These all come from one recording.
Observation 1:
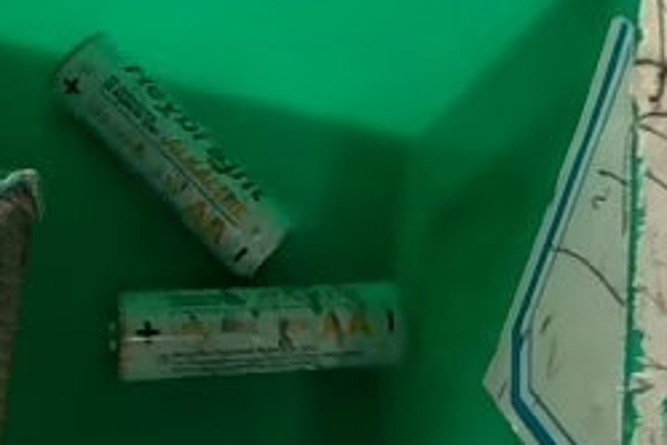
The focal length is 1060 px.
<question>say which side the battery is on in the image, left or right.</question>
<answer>Left</answer>
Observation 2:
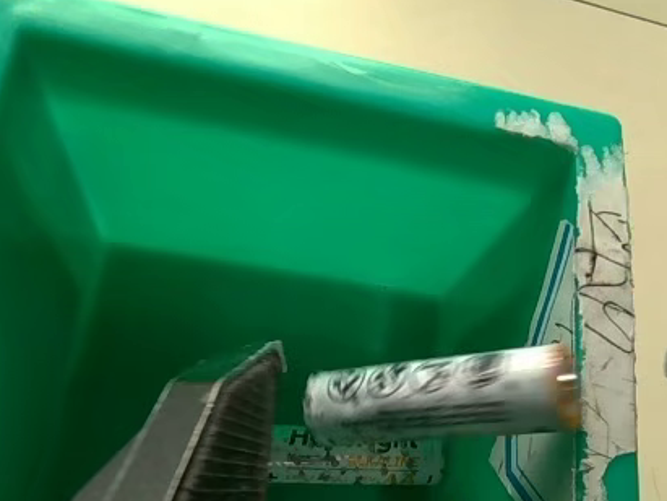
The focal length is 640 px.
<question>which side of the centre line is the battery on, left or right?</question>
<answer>Right</answer>
